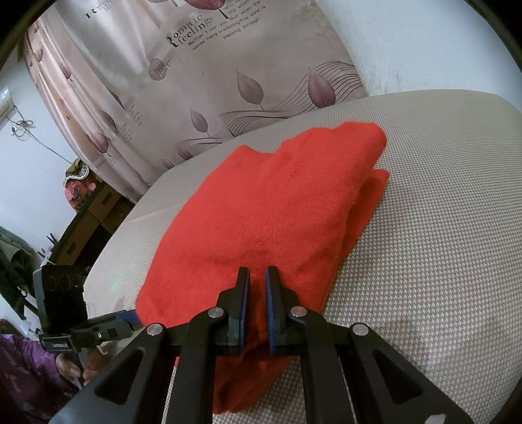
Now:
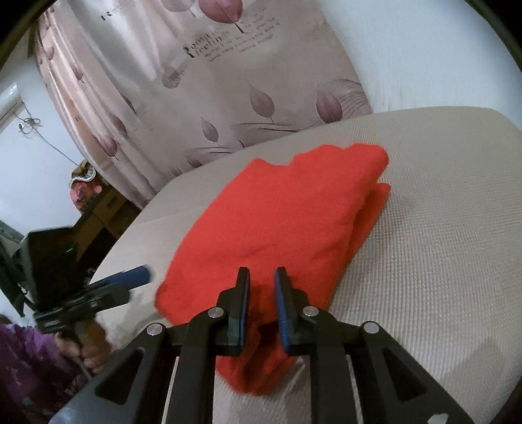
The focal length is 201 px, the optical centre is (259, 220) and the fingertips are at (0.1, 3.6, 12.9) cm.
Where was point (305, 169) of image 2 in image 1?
[294, 156]
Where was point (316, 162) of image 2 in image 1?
[306, 147]
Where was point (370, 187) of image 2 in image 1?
[367, 173]
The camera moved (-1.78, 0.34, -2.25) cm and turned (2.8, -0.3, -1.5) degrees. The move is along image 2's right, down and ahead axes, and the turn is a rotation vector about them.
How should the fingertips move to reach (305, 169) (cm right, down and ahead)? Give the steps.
In image 1: (294, 156)
Lens distortion: small
Without the rotation = (294, 156) rotated by (-2.8, 0.3, 1.5) degrees = (296, 168)
Disparity in x = 296 - 305 = -9 px, too small to triangulate
Depth by eye ~ 21.2 cm
Right of the camera ~ 5.0 cm
Down from the camera ~ -5.7 cm
Offset = (right, down, depth) - fingertips = (5.0, -5.7, 21.2) - (0.1, 3.6, 12.9) = (4.9, -9.3, 8.3) cm
Between the fingers? no
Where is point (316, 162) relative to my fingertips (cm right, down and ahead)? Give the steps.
In image 1: (306, 147)
Lens distortion: too large to triangulate
Depth by eye ~ 20.8 cm
Right of the camera ~ 6.3 cm
Down from the camera ~ -6.4 cm
Offset = (right, down, depth) - fingertips = (6.3, -6.4, 20.8) - (0.1, 3.6, 12.9) = (6.2, -10.0, 7.9) cm
Between the fingers? no
